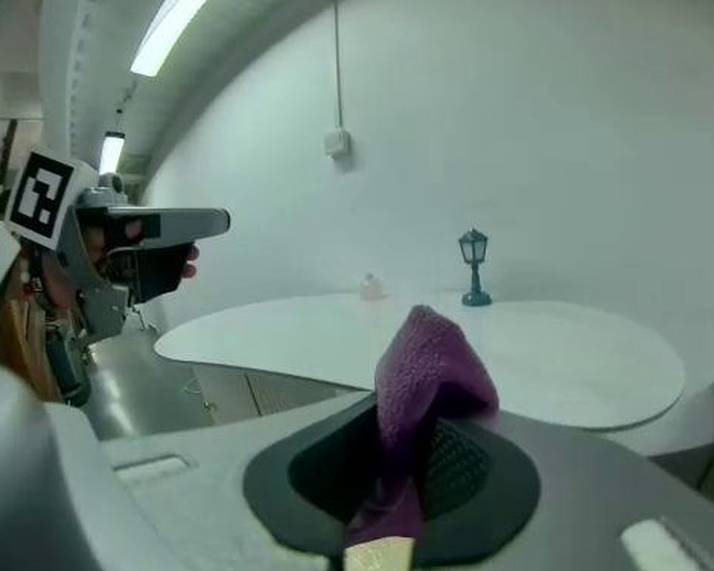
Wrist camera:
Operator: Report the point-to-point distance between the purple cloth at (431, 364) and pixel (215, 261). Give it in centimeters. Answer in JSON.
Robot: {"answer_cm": 170.8}
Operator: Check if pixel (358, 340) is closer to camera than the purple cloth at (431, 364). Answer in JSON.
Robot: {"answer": false}
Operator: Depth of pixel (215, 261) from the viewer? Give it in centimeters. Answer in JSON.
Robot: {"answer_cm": 146.4}
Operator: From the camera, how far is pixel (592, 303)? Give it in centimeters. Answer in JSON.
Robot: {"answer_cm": 43.5}
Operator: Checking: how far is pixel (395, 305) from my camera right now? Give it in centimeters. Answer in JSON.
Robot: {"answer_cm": 63.6}
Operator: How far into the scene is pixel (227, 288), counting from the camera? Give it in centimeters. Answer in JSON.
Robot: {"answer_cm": 142.5}
